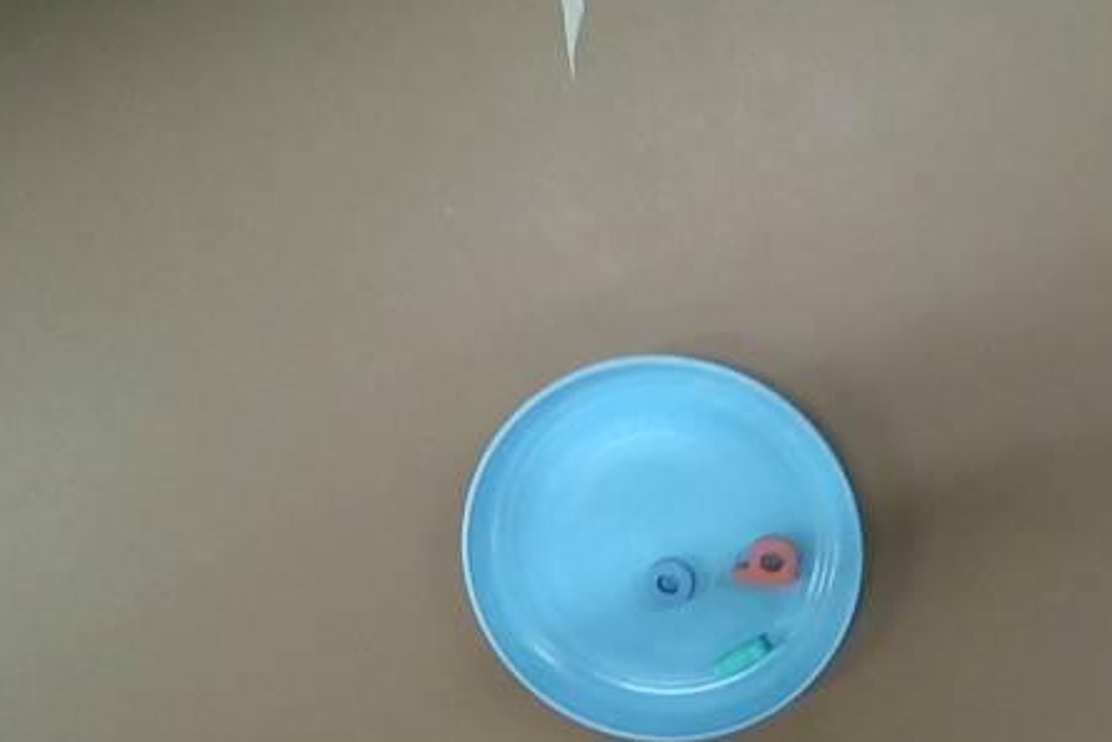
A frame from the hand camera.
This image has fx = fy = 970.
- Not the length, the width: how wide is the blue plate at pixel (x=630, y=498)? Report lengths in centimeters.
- 19.7 centimeters
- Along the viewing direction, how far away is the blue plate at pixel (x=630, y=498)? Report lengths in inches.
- Roughly 19.3 inches.
